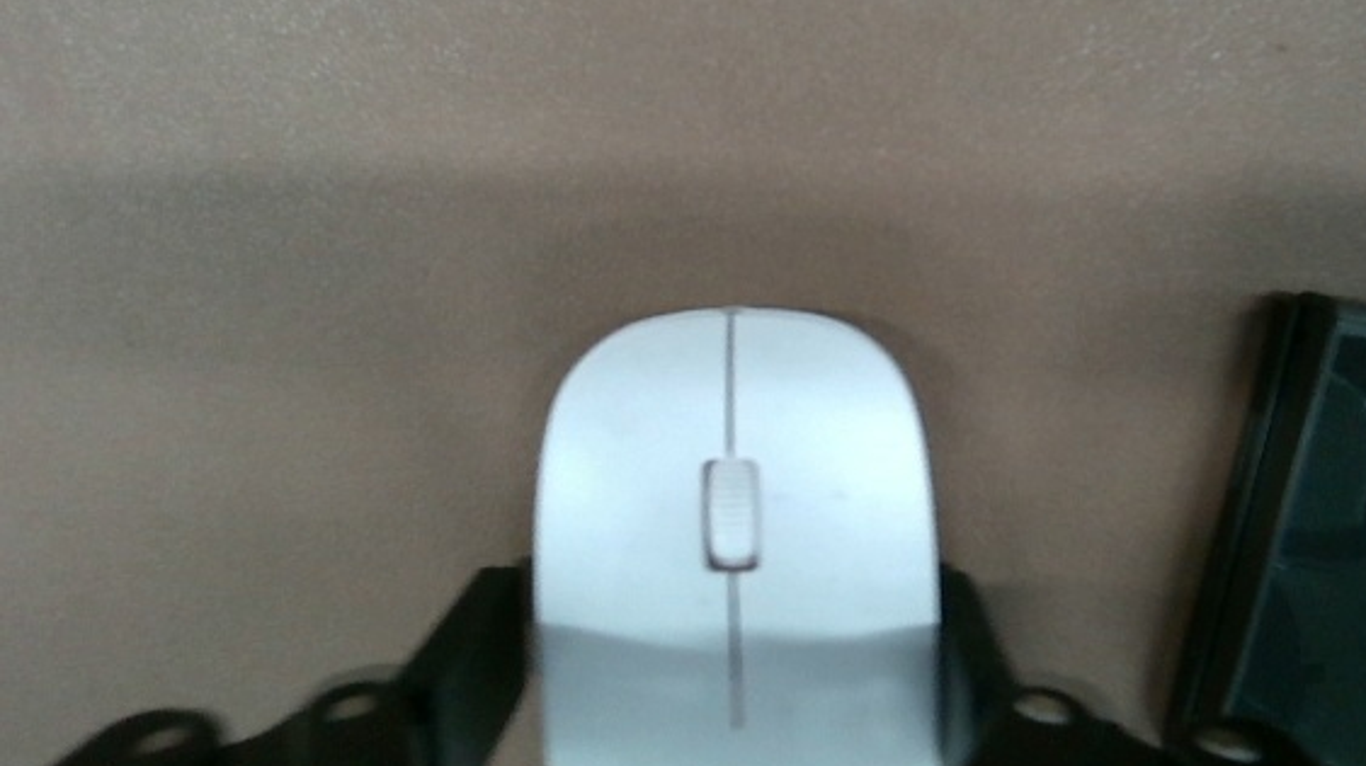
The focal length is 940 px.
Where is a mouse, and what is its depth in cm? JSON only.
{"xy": [736, 539], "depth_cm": 12.6}
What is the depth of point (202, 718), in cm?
11.3
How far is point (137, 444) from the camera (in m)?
0.148
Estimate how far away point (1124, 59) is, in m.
0.133
